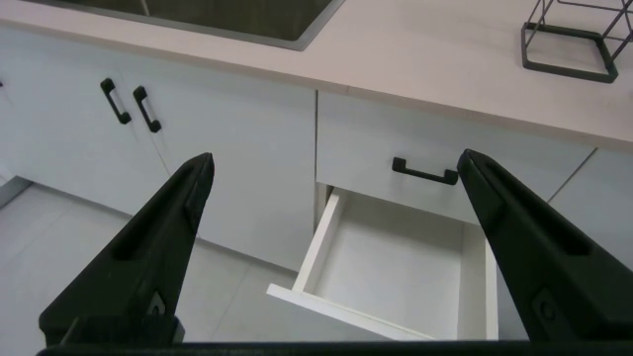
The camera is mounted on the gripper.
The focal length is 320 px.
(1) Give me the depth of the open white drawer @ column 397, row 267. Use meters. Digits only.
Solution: 0.705
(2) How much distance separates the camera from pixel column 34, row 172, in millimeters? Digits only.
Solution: 1059
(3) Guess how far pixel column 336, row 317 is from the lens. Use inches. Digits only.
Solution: 18.3
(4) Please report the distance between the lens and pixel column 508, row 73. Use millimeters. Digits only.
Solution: 476
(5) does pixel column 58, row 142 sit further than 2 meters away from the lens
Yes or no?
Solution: No
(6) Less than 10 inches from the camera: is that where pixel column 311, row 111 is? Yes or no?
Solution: No
